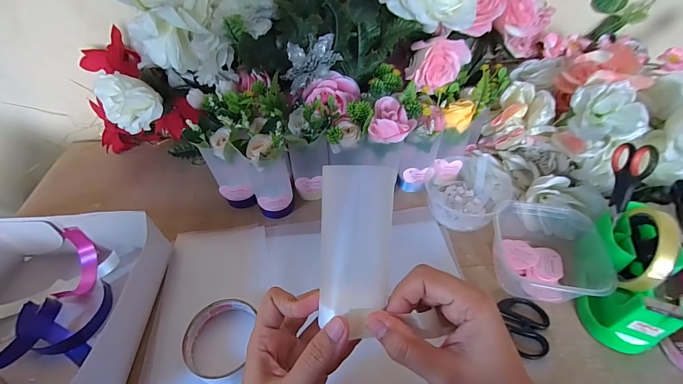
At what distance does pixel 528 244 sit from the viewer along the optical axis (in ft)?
1.42

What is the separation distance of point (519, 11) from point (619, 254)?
1.032 ft

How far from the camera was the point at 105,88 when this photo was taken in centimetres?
41.0

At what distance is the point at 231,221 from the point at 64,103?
0.40 meters

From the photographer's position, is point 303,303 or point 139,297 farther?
point 139,297

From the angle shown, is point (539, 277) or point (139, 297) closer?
point (139, 297)

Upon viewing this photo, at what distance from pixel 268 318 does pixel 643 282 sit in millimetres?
372

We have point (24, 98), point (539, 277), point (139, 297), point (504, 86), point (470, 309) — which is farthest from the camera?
point (24, 98)

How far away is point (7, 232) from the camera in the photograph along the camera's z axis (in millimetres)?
404

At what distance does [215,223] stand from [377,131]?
0.885 feet

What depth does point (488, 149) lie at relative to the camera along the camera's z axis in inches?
20.56

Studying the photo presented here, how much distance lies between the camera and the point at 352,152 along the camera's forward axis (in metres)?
0.46

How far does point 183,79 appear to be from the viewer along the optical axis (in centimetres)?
50.1

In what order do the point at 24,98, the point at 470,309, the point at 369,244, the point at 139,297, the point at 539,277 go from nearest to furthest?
1. the point at 470,309
2. the point at 369,244
3. the point at 139,297
4. the point at 539,277
5. the point at 24,98

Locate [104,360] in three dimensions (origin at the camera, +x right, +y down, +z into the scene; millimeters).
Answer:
(-218, 155, 300)

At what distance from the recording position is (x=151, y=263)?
1.234 ft

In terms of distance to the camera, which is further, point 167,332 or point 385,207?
point 167,332

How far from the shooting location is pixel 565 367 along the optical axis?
0.34 m

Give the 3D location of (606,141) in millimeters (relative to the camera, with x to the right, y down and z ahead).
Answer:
(354, -68, 436)

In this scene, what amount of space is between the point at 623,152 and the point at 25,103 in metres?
0.91

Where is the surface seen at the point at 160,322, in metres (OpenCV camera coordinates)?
(-0.205, 0.148, 0.370)

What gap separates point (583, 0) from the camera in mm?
515

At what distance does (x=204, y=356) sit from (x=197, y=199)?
0.802 feet
